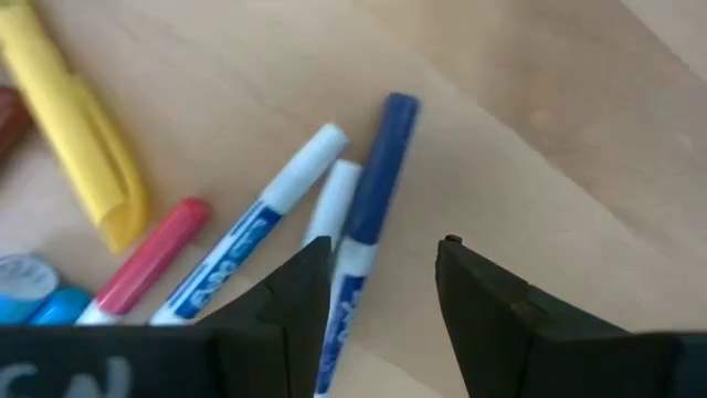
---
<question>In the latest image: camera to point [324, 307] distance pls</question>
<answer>roughly 89 mm</answer>
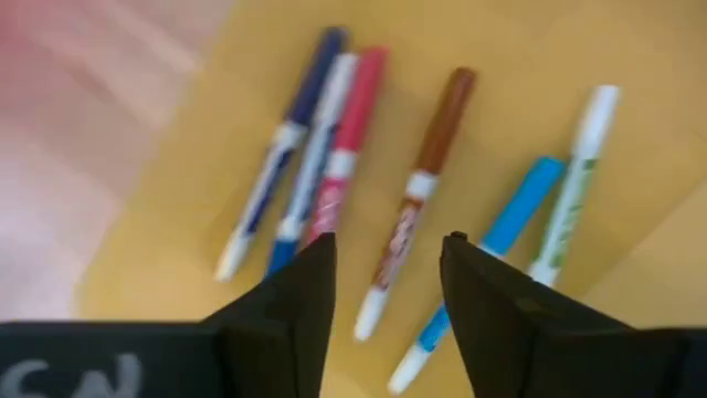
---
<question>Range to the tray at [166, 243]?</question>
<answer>roughly 204 mm</answer>
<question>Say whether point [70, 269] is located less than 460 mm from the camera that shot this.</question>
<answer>yes</answer>
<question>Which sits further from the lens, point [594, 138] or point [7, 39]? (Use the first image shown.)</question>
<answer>point [594, 138]</answer>
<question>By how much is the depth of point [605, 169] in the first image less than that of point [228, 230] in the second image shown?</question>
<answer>72 mm</answer>
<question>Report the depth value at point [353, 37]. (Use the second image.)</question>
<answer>roughly 167 mm</answer>
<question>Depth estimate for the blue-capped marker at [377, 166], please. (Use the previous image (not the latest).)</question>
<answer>roughly 115 mm</answer>
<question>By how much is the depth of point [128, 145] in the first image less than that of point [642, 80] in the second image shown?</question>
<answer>41 mm</answer>
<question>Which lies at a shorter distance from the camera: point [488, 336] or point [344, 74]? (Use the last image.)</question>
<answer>point [488, 336]</answer>
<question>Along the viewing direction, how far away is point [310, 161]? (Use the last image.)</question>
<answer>roughly 167 mm</answer>
